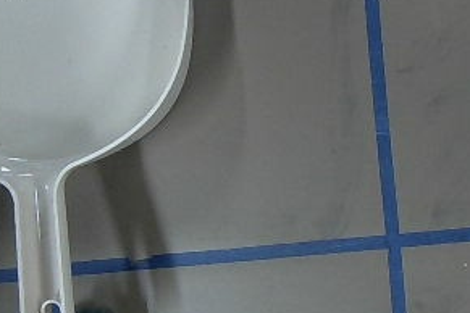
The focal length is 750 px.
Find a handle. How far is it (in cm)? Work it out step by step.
Location: (41, 231)
Edge pixels: (19, 278), (70, 274)
Span in the image = sqrt((70 - 19)^2 + (278 - 274)^2) = 51 px
Real span: about 3.1 cm
Depth = focal length * real span / span in the image = 750 * 3.1 / 51 = 45.6 cm
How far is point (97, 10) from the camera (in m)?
0.53
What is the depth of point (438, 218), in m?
0.53
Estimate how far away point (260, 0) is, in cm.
53.3
